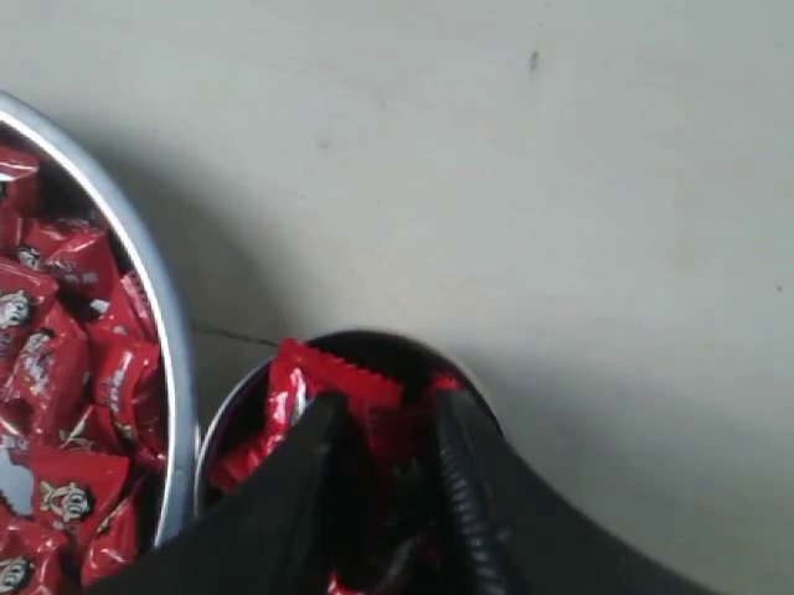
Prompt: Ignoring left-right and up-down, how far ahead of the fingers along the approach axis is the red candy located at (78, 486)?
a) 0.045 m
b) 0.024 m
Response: a)

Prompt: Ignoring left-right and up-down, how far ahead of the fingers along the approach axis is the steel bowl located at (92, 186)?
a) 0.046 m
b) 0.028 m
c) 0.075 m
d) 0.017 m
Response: c)

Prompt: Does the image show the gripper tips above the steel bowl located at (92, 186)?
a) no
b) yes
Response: a)

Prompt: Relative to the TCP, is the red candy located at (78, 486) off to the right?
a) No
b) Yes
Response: a)

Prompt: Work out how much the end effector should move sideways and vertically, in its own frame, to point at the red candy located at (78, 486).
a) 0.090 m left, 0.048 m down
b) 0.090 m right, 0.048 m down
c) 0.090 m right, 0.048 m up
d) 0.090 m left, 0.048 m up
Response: a)

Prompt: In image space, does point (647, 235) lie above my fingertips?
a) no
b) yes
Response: b)

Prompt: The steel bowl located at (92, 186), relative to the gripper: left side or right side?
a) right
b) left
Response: b)

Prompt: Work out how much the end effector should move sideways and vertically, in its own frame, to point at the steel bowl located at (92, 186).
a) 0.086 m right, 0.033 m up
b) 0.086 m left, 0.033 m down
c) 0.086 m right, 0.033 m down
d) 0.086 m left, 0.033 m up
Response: d)

